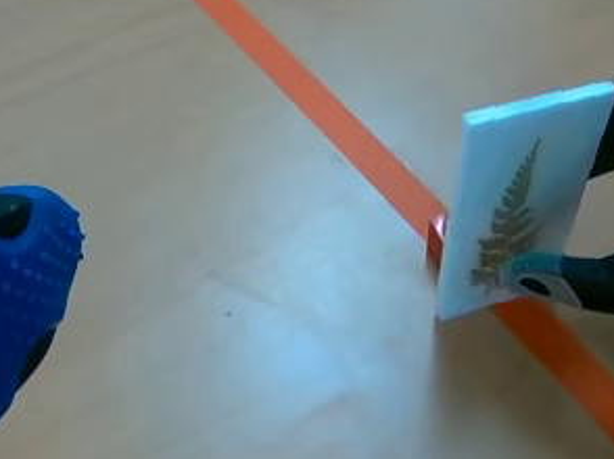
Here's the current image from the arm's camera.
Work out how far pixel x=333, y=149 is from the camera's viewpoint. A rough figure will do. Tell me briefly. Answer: In this image, the depth of pixel x=333, y=149 is roughly 394 millimetres.
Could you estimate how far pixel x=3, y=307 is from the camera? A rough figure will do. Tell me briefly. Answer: Pixel x=3, y=307 has a depth from the camera of 101 millimetres.
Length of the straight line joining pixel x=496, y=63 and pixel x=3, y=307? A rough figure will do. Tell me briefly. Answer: The segment joining pixel x=496, y=63 and pixel x=3, y=307 has a length of 371 millimetres.
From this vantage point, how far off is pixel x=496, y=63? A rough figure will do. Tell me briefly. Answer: From the lens, pixel x=496, y=63 is about 431 millimetres away.
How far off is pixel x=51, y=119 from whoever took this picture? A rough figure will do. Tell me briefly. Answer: Looking through the camera, pixel x=51, y=119 is about 406 millimetres away.
